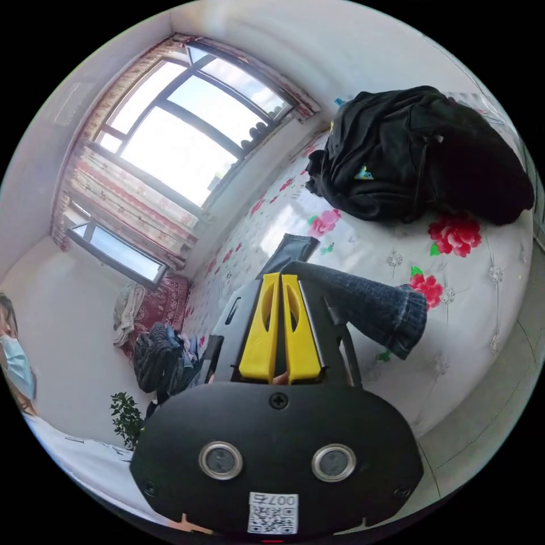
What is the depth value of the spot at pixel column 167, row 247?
1547 mm
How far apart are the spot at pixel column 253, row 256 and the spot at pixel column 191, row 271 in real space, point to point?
1277 mm
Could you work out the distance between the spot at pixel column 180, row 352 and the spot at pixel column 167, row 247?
1319 mm
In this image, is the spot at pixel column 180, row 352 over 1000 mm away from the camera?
No
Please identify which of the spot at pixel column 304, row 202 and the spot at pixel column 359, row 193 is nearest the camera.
The spot at pixel column 359, row 193
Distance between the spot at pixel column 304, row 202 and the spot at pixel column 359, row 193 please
423 mm
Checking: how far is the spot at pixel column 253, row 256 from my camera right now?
883 mm
